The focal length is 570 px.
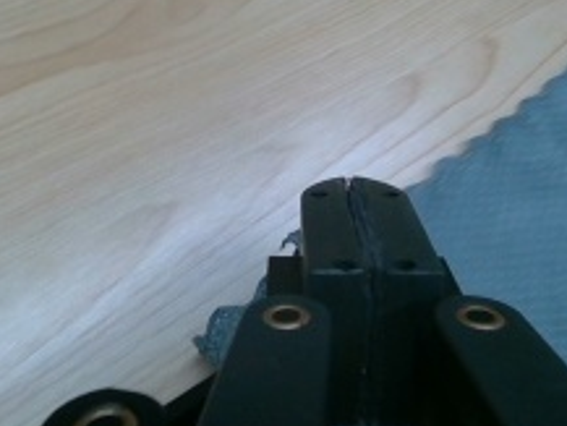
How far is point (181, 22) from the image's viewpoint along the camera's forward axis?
0.555ft

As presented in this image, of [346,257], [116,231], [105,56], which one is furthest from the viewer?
[105,56]

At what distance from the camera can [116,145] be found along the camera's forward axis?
0.487 feet

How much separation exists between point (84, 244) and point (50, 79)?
0.166ft

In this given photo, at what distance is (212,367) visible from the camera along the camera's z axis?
12.6cm

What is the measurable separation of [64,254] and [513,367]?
0.343ft

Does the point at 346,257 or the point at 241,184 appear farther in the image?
the point at 241,184

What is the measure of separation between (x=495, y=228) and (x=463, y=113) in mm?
40

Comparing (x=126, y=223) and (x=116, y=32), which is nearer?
(x=126, y=223)

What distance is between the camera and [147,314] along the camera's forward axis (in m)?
0.130

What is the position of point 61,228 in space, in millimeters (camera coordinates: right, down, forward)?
(-53, 4, 137)

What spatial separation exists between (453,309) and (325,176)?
0.081 metres

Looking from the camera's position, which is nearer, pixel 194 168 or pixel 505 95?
pixel 194 168

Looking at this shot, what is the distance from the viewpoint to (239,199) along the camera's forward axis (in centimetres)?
14.6

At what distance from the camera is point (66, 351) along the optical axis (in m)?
0.125

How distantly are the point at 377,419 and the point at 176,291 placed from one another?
64 millimetres

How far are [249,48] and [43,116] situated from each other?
0.061 metres

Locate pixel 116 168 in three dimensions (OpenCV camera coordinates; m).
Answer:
(-0.043, -0.011, 0.145)

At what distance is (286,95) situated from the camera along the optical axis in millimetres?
162

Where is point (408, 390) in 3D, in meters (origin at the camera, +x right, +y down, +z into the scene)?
(0.018, 0.026, 0.083)

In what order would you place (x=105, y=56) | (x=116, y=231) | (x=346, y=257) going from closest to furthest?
(x=346, y=257), (x=116, y=231), (x=105, y=56)

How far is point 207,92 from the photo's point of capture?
0.159 metres

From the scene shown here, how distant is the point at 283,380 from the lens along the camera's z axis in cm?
6.3
